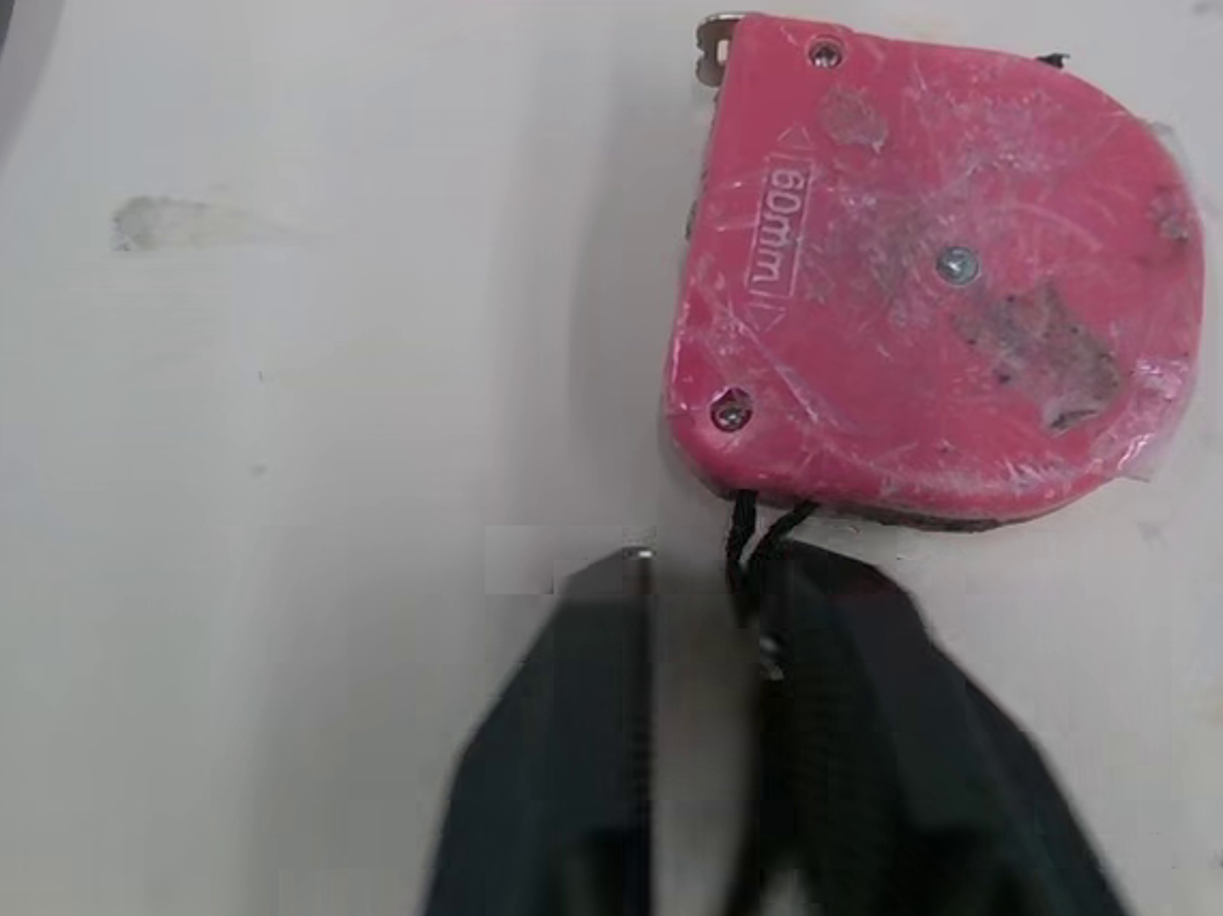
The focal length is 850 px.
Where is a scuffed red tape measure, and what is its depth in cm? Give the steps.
Pixel: (945, 297)
Edge pixels: (692, 243), (1198, 327)
Span in pixels = sqrt((1198 - 692)**2 + (327 - 243)**2) = 513 px
Physical span ~ 6.1 cm
Depth = focal length * physical span / span in pixels = 850 * 6.1 / 513 = 10.1 cm
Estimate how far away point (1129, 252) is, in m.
0.10
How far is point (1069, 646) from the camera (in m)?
0.10
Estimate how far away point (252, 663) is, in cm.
10.7
